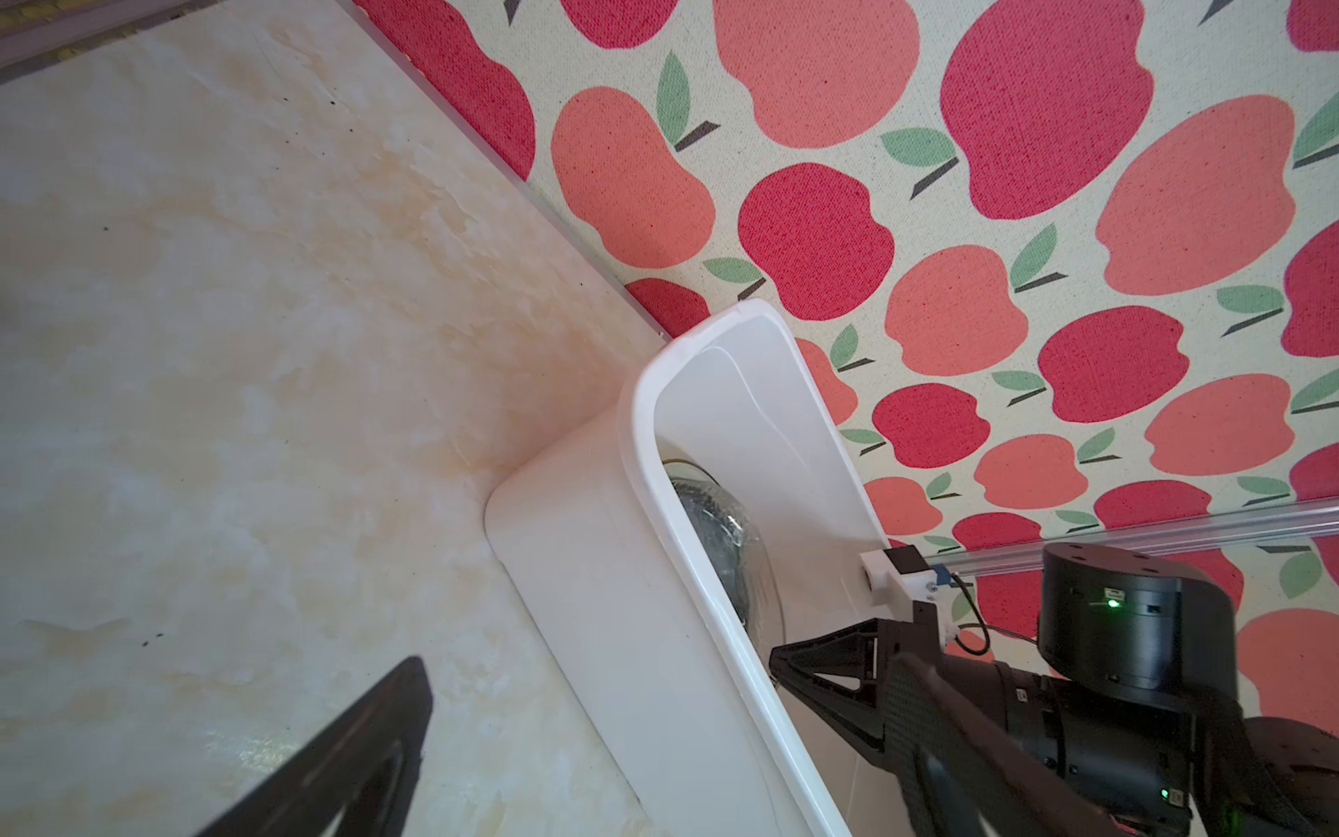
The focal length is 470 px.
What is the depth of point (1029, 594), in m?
0.807
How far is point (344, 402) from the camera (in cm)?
28.4
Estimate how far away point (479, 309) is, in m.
0.379
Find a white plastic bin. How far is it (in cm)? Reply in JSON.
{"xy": [718, 748], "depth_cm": 25.9}
